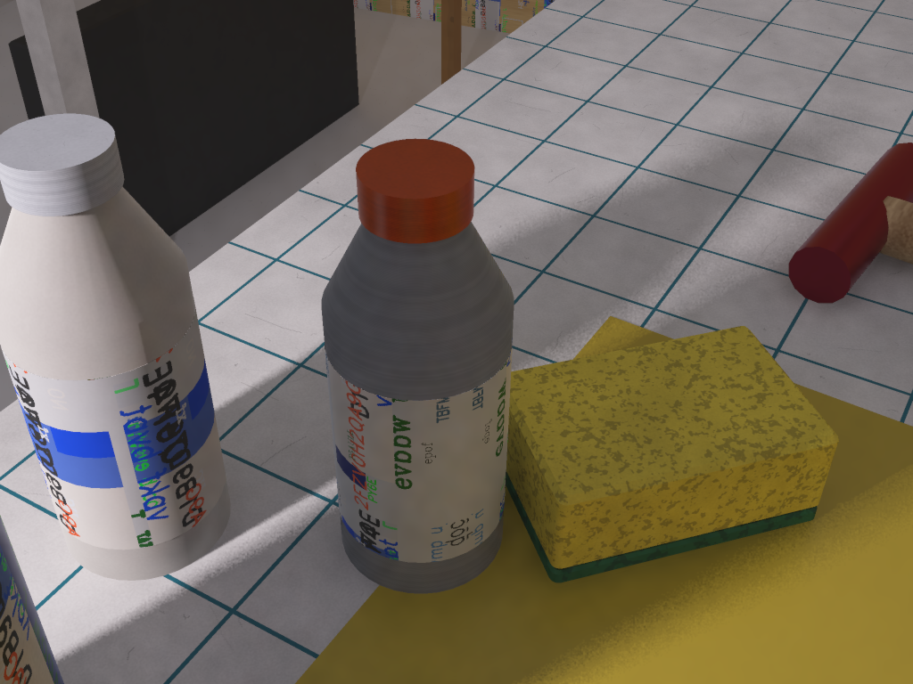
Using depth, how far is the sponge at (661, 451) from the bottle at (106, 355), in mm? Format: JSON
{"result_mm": 165}
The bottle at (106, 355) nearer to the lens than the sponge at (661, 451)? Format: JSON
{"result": true}
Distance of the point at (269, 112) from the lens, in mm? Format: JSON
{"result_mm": 2236}
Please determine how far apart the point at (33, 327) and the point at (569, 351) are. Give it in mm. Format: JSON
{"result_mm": 217}
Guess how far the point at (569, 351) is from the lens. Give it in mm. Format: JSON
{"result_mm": 436}
